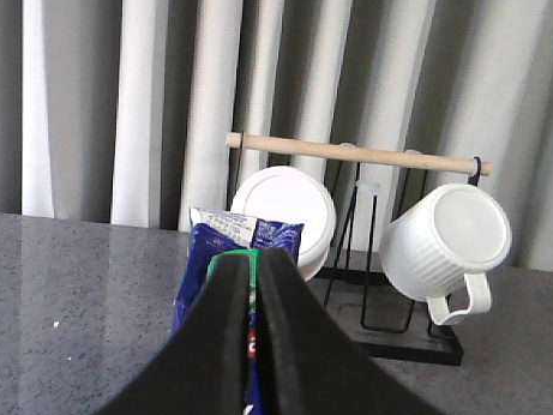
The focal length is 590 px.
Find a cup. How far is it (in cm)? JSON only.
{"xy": [439, 248], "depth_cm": 46.9}
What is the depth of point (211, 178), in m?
0.698
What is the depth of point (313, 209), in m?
0.478
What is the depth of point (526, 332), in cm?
61.8
